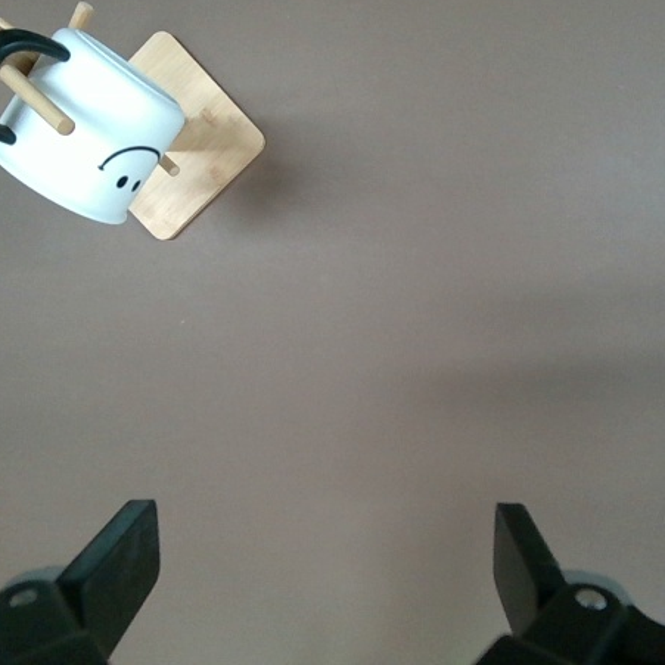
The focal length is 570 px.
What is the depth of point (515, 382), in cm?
63.5
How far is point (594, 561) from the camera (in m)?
0.66
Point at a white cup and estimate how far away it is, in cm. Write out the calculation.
Position in the image: (90, 170)
Endpoints: (21, 179), (107, 49)
Apparent size = √((107 - 21)² + (179 - 49)²) = 156 px
Physical size ≈ 9.2 cm
Depth = focal length × physical size / apparent size = 570 × 9.2 / 156 = 33.6 cm
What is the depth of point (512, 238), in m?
0.62
